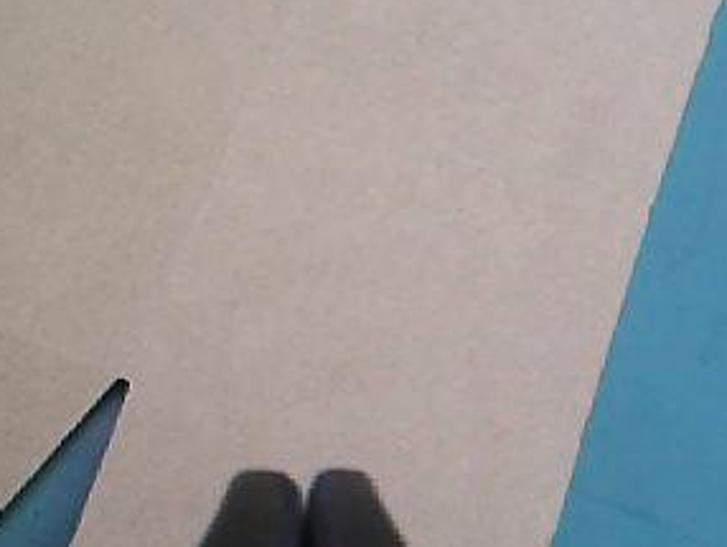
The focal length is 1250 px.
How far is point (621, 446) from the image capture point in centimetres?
29.2

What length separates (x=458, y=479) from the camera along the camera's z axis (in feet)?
0.93

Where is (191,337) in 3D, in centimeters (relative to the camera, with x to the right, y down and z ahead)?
(-3.8, 1.4, 27.9)

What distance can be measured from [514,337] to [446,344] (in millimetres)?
16

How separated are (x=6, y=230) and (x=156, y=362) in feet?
0.15

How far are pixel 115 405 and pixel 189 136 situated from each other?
6.5 centimetres

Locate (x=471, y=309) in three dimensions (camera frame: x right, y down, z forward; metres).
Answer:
(0.025, 0.008, 0.292)

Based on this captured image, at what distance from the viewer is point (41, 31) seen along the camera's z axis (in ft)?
0.95

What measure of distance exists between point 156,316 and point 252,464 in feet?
0.13

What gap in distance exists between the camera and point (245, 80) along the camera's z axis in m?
0.30

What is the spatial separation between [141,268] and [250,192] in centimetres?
3.1

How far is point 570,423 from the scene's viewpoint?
0.29 m

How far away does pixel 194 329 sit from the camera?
0.28 meters

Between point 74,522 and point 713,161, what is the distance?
17.3cm

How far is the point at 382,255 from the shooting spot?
29.2 centimetres

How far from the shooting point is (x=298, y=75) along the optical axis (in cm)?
29.8

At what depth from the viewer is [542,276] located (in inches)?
11.72

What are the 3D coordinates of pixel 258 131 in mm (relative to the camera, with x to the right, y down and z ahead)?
(-25, -34, 293)
